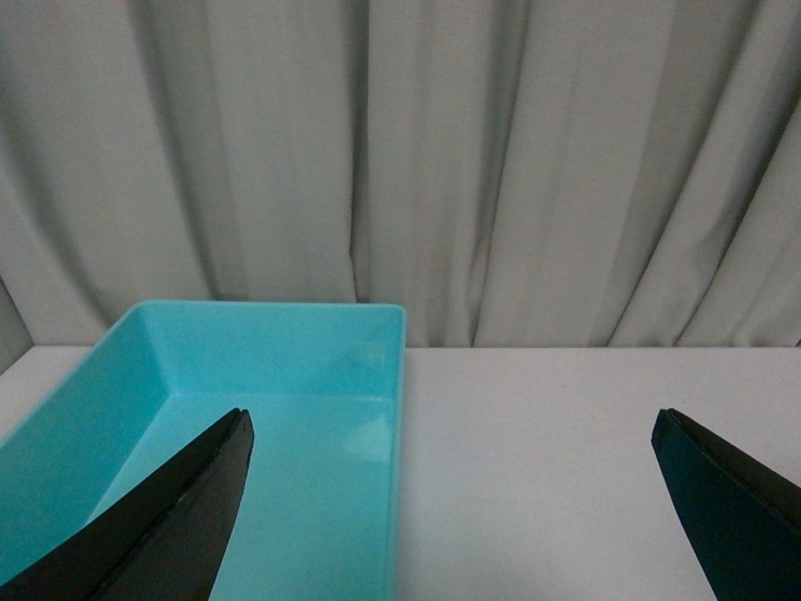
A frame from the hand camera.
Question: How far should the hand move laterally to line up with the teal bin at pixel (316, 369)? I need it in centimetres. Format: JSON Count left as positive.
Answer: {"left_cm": 9}

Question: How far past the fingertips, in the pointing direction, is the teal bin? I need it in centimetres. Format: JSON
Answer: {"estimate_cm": 30}

